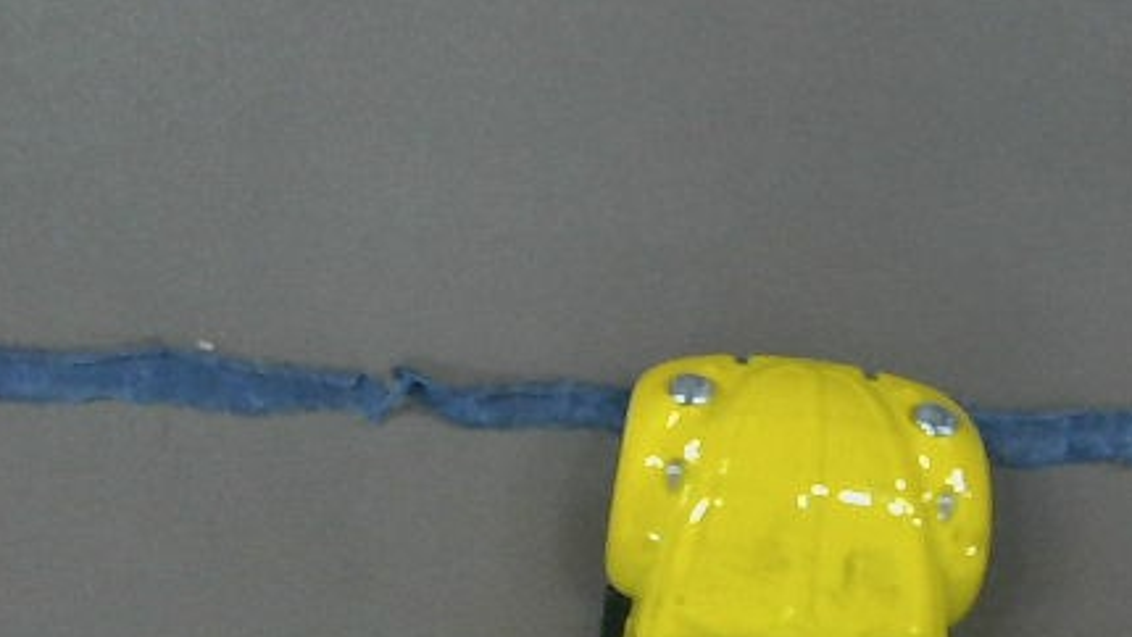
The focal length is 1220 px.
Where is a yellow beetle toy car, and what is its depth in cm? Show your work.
Pixel: (798, 517)
Endpoints: (606, 557), (978, 591)
Apparent size = √((978 − 606)² + (591 − 557)²) = 374 px
Physical size ≈ 4.5 cm
Distance from the camera = focal length × physical size / apparent size = 1220 × 4.5 / 374 = 14.7 cm
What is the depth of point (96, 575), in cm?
17.3
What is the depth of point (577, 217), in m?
0.178
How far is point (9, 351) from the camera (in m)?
0.175
